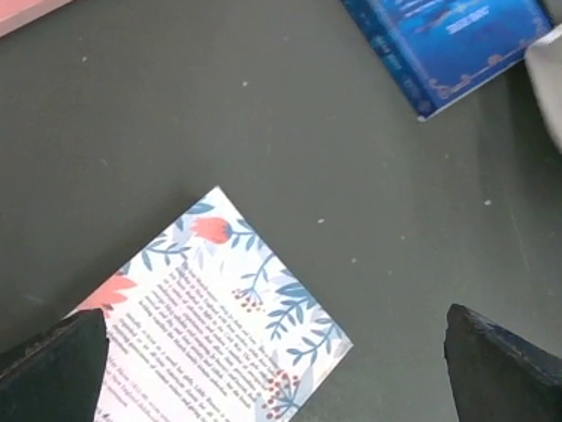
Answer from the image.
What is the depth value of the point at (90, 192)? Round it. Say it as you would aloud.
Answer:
Thirty-four centimetres
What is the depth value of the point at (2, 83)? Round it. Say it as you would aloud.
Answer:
Thirty-four centimetres
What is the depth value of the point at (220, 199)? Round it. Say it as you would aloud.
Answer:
Thirty-four centimetres
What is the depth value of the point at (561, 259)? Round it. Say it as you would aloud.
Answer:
Forty-six centimetres
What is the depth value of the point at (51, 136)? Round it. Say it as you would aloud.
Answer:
Thirty-five centimetres
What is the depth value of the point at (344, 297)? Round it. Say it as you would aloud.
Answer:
Thirty-eight centimetres
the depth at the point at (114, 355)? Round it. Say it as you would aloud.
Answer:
Thirty centimetres
